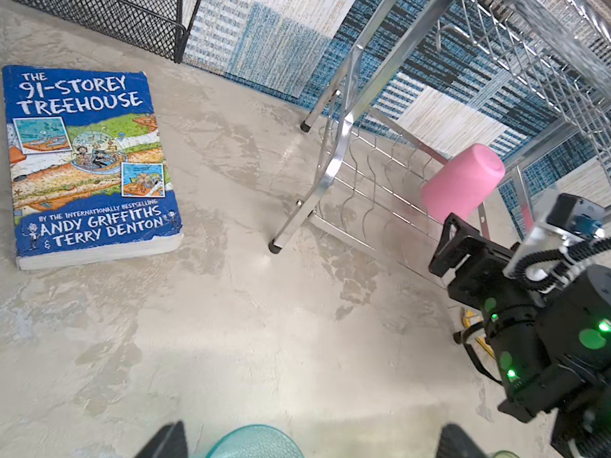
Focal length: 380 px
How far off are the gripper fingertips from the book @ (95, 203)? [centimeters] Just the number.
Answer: 32
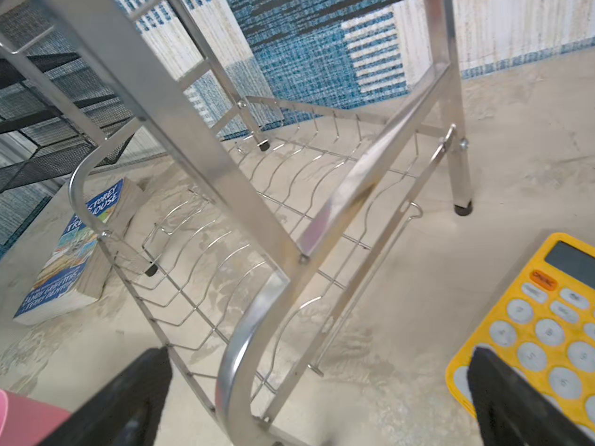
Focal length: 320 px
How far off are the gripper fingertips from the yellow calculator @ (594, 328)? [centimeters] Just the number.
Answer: 21
